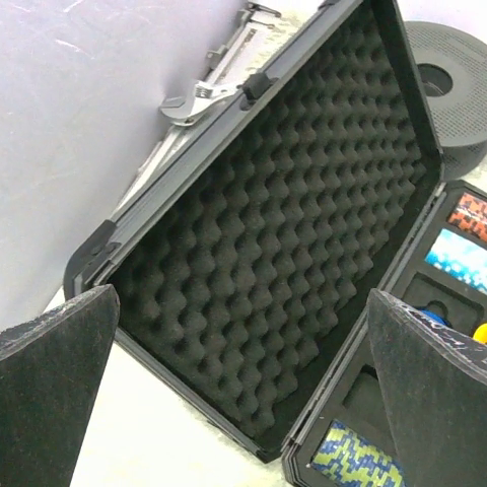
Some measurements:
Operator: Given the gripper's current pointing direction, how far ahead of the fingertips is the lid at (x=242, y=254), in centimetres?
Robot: Approx. 11.0 centimetres.
